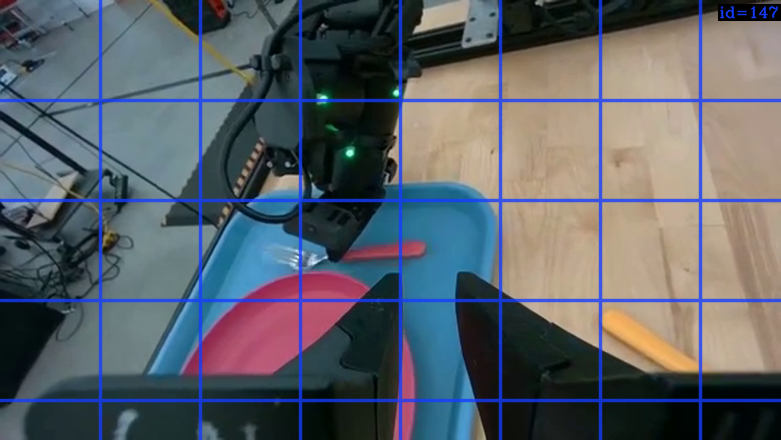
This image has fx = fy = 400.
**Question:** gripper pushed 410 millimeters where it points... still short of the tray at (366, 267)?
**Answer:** no

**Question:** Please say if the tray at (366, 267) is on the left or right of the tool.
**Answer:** It's left for the tray at (366, 267).

